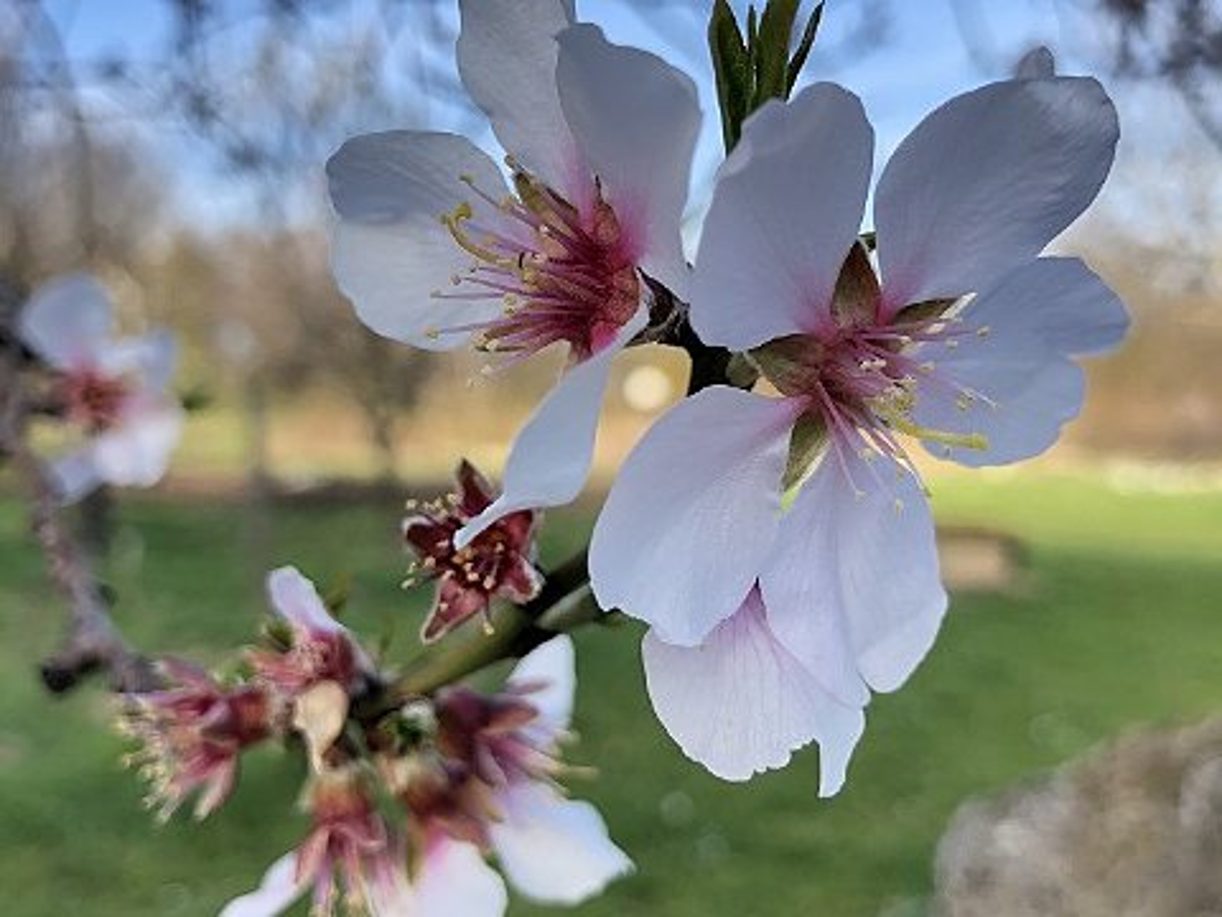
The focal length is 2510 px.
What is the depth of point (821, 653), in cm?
16.2
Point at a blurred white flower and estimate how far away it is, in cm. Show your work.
Location: (103, 388)
Edges: (62, 278), (141, 485)
Size in pixels = √((141 − 62)² + (485 − 278)²) = 222 px
Physical size ≈ 3.2 cm
Distance = focal length × physical size ÷ size in pixels = 2510 × 3.2 ÷ 222 = 36.2 cm
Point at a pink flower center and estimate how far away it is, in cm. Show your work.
Location: (874, 380)
Edges: (762, 370), (986, 398)
Size in pixels = √((986 − 762)² + (398 − 370)²) = 226 px
Physical size ≈ 1.5 cm
Distance = focal length × physical size ÷ size in pixels = 2510 × 1.5 ÷ 226 = 16.7 cm
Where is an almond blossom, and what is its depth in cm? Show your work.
Location: (851, 380)
Edges: (688, 752), (1014, 80)
Size in pixels = √((1014 − 688)² + (752 − 80)²) = 747 px
Physical size ≈ 4.8 cm
Distance = focal length × physical size ÷ size in pixels = 2510 × 4.8 ÷ 747 = 16.1 cm
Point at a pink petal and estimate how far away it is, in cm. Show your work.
Location: (635, 141)
Edges: (594, 26), (686, 296)
Size in pixels = √((686 − 594)² + (296 − 26)²) = 285 px
Physical size ≈ 1.7 cm
Distance = focal length × physical size ÷ size in pixels = 2510 × 1.7 ÷ 285 = 15.0 cm
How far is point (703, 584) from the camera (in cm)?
15.9
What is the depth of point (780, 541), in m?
0.16
